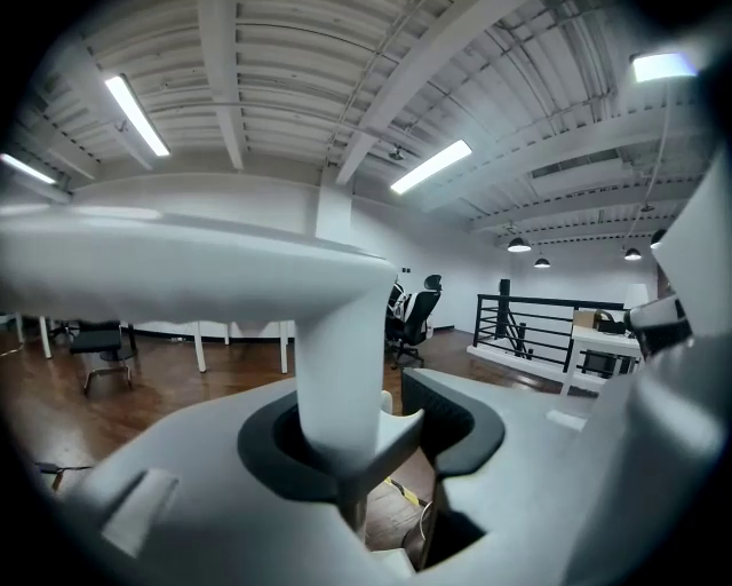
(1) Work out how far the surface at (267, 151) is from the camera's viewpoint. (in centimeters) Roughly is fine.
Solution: Approx. 203 cm.
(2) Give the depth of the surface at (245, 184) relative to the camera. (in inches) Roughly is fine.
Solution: Approx. 81 in.
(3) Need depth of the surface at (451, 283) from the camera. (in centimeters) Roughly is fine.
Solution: Approx. 405 cm.
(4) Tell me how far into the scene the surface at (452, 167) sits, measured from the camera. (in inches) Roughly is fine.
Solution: Approx. 91 in.
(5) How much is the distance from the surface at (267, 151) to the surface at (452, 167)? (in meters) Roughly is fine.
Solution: Approx. 2.94 m.
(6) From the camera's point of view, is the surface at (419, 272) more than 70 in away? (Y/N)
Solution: Y.
